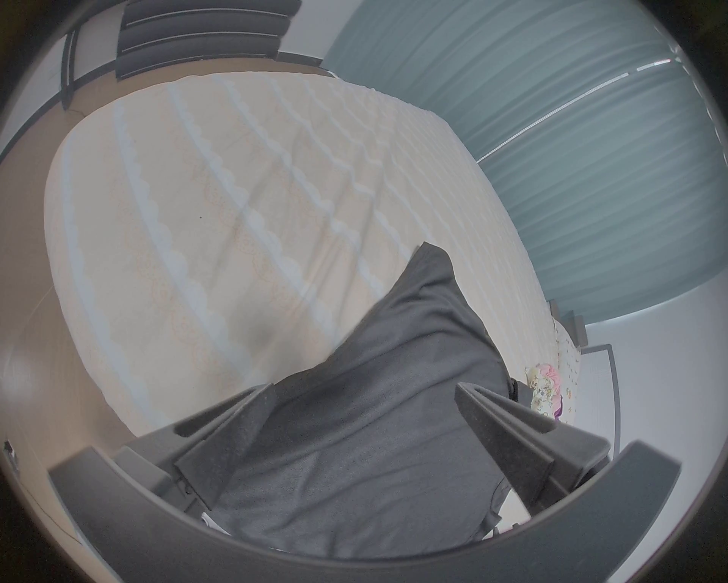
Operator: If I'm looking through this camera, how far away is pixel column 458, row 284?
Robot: Looks like 0.325 meters.
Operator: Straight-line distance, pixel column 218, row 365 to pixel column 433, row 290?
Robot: They're about 0.249 meters apart.
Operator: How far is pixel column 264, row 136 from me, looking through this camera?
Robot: 0.184 meters from the camera.
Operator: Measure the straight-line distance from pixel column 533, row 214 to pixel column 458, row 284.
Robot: They're about 1.429 meters apart.
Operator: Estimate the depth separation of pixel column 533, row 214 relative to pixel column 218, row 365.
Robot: By about 0.977 meters.
